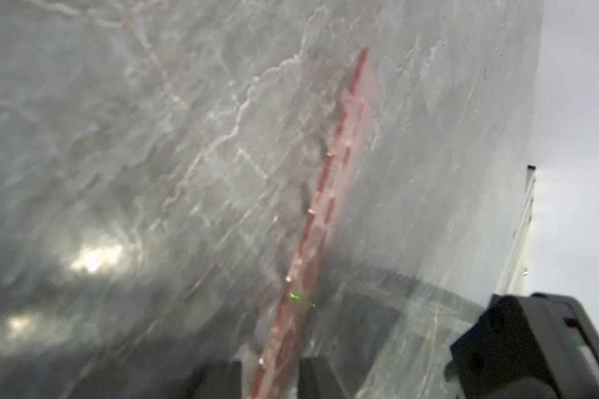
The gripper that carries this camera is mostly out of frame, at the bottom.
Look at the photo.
**Question:** Tell me how far into the scene the brownish-red straight ruler sits, measured from the camera. Write numbers in words.
**Answer:** five inches

